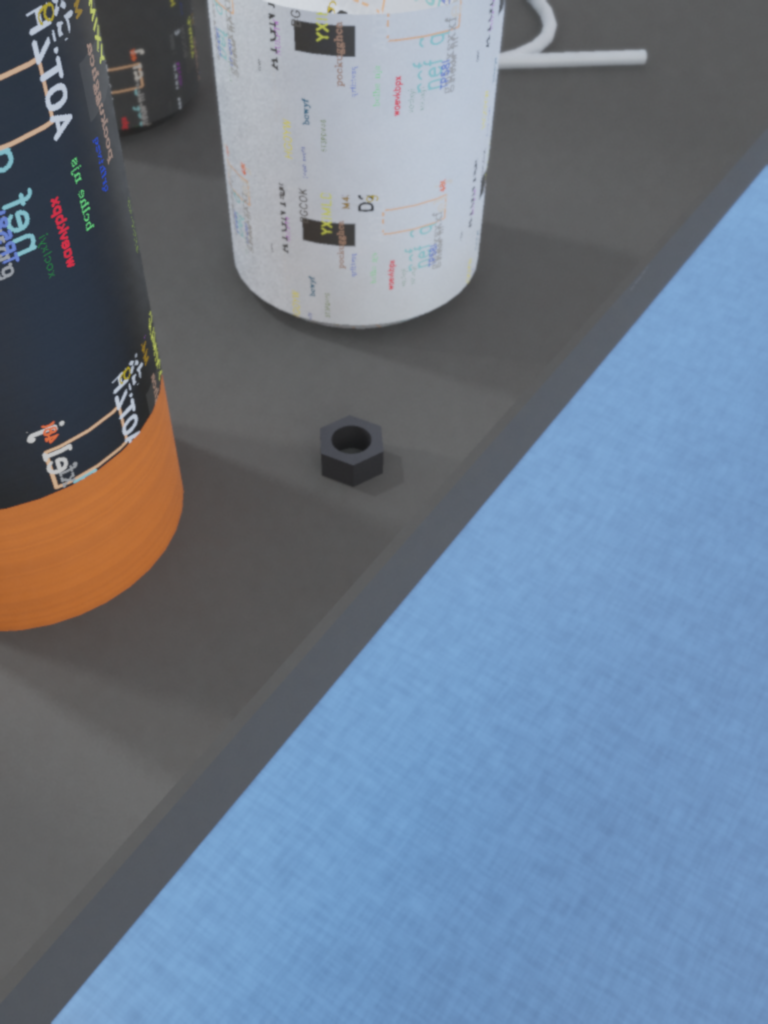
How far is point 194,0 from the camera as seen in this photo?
461 millimetres

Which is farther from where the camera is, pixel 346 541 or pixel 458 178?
pixel 458 178

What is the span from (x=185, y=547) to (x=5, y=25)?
13.0 centimetres

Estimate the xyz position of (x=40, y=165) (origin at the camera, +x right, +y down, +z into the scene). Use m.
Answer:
(-0.055, -0.056, 0.165)

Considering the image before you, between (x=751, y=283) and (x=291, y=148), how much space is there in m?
1.335

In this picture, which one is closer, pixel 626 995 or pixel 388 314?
pixel 388 314

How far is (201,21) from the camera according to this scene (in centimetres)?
44.7

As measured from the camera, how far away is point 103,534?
22.6cm

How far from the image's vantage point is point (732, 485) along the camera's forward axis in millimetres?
1195

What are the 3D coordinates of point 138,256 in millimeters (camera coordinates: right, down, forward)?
(-50, -52, 207)

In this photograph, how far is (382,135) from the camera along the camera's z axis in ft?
0.843

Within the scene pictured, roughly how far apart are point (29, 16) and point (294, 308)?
0.153 meters

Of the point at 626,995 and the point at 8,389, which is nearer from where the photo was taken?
the point at 8,389

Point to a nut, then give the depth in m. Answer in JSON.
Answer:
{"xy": [351, 438], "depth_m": 0.272}

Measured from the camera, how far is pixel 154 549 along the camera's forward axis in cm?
24.5

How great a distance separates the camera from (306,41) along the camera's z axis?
0.240m

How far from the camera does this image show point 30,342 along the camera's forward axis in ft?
0.598

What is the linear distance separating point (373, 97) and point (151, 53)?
0.149 m
